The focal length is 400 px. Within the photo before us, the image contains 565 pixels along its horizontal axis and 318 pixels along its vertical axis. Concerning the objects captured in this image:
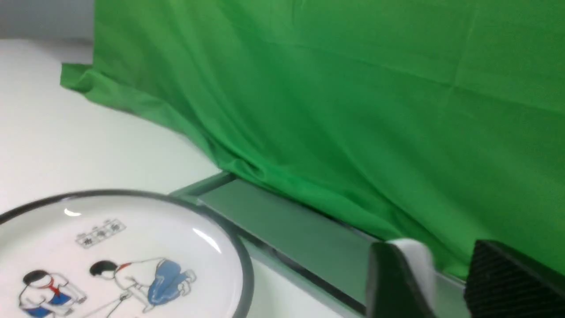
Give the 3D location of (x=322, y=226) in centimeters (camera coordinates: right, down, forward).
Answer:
(3.1, 5.9, 39.2)

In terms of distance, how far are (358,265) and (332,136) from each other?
135 millimetres

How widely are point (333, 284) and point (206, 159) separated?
0.229 metres

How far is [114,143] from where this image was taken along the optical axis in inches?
18.33

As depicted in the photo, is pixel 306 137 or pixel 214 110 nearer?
pixel 306 137

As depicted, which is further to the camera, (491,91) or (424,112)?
(424,112)

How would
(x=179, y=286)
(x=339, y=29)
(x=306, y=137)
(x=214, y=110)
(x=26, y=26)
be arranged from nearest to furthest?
(x=179, y=286) < (x=339, y=29) < (x=306, y=137) < (x=214, y=110) < (x=26, y=26)

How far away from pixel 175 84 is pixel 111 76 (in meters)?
0.118

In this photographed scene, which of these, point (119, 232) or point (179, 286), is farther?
point (119, 232)

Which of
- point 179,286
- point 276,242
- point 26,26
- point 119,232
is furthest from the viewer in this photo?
point 26,26

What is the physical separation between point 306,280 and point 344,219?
0.095 meters

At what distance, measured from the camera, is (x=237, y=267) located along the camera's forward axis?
292 mm

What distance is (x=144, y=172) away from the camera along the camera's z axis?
42.2cm

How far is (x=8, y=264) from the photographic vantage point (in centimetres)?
27.1

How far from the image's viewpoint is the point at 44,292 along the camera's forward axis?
0.258 metres

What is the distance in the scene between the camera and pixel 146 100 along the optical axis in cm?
54.0

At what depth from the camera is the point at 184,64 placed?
0.512 meters

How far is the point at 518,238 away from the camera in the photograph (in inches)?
13.54

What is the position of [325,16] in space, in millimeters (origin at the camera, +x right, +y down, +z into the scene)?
(34, -146, 392)

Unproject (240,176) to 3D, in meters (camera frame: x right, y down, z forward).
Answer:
(-0.055, 0.011, 0.444)

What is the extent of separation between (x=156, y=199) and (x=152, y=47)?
278 millimetres

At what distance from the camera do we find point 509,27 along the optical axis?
0.311m

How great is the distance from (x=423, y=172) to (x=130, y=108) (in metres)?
0.388
